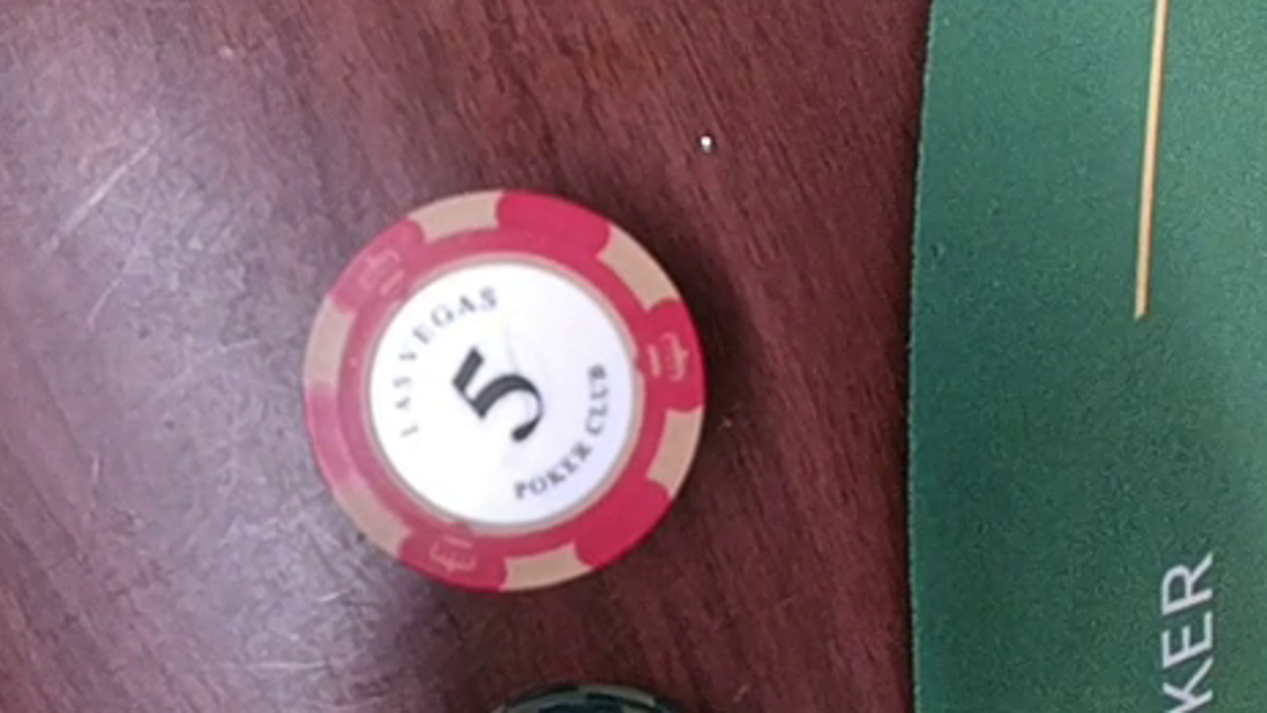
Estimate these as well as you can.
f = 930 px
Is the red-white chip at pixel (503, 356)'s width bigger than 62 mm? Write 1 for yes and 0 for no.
0
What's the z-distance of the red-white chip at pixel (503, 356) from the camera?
89 mm or so.
